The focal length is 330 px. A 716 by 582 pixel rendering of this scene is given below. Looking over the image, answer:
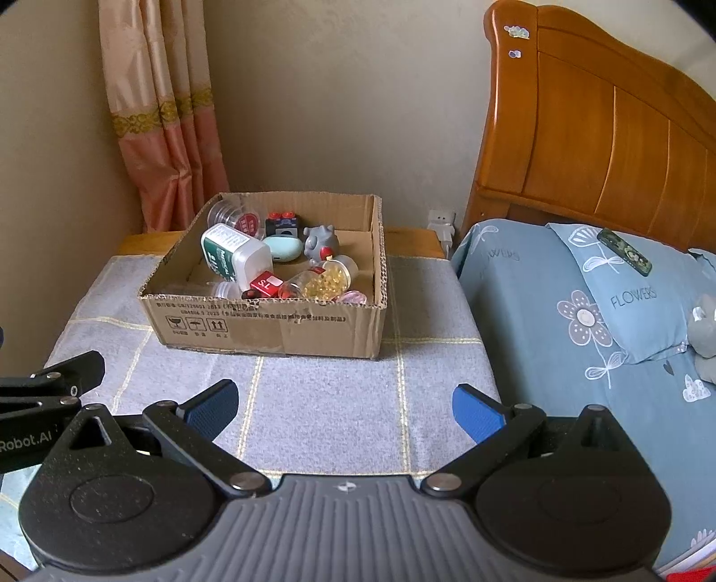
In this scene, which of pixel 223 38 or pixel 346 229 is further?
pixel 223 38

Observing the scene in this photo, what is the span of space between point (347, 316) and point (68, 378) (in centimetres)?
23.4

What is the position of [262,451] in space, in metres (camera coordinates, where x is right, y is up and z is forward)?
(-0.074, -0.129, 0.273)

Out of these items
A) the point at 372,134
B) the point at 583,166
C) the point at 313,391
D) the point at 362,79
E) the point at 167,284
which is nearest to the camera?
the point at 313,391

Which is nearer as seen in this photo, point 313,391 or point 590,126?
point 313,391

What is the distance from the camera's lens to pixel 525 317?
549 millimetres

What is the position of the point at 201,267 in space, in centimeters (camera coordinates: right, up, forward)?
(-19.9, 5.5, 42.7)

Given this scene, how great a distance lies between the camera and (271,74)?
0.76 meters

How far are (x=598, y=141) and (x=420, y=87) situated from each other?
0.51 meters

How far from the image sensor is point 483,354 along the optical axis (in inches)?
14.20

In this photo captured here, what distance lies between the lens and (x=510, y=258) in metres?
0.67

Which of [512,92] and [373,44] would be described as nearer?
[512,92]

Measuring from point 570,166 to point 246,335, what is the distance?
0.85m

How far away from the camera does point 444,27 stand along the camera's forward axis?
0.62m

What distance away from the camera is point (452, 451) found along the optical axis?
276mm

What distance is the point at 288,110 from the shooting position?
0.83 m

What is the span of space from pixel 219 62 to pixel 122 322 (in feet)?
2.66

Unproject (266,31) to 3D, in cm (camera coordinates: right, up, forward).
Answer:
(-22.0, 75.5, 66.1)

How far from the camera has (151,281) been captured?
1.040ft

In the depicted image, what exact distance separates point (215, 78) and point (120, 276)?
0.70m

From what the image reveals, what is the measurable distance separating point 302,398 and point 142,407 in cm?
17.2

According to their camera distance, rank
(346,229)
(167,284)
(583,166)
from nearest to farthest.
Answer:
(167,284)
(346,229)
(583,166)

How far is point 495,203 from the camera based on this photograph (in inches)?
30.14
